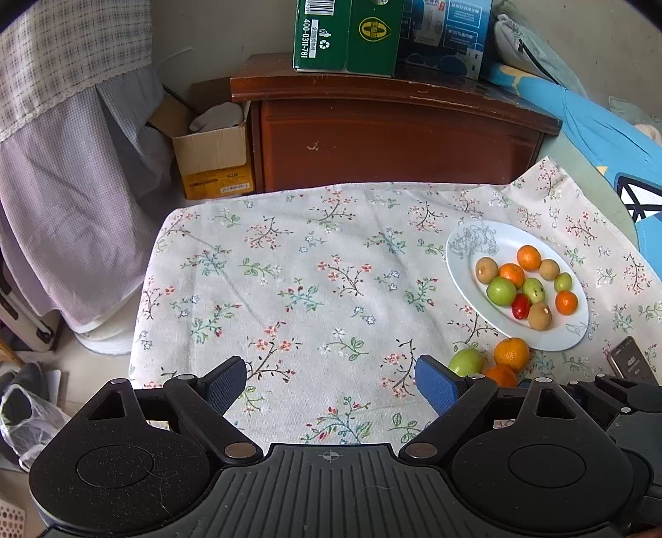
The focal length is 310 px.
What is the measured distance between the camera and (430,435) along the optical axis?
0.07 meters

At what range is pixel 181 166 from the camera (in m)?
0.45

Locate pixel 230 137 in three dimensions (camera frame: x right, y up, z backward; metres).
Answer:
(-0.163, 0.240, -0.438)

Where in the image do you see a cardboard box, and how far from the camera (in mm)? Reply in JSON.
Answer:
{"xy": [213, 162], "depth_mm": 456}

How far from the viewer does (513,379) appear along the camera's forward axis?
0.697 feet

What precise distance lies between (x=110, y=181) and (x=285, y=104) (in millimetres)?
284

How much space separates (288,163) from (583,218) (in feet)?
1.40

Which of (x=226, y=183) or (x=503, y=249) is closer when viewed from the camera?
(x=503, y=249)

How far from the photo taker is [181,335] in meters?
0.25

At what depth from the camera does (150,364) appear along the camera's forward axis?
0.22 metres

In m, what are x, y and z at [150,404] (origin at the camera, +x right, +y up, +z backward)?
(-0.057, -0.037, -0.080)

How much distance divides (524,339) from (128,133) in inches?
22.14

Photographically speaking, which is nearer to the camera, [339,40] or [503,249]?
[339,40]

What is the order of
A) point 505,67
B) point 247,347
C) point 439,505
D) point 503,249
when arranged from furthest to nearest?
point 505,67 → point 503,249 → point 247,347 → point 439,505

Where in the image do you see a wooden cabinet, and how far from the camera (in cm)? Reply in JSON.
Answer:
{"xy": [393, 141], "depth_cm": 36.9}

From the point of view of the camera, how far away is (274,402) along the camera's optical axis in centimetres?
21.8

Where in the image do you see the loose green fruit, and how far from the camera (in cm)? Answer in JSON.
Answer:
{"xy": [466, 361], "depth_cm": 22.7}

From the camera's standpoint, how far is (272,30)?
516 mm

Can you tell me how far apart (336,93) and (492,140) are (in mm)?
249

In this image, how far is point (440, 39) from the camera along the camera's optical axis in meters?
0.42
